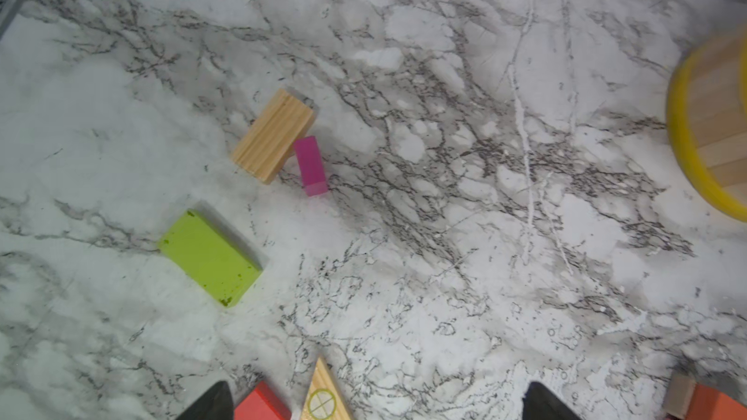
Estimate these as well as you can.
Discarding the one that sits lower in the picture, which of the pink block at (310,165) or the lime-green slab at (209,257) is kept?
The pink block
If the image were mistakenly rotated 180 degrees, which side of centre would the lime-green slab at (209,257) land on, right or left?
Right
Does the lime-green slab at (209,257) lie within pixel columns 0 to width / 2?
Yes
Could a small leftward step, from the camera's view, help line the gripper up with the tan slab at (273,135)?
Yes
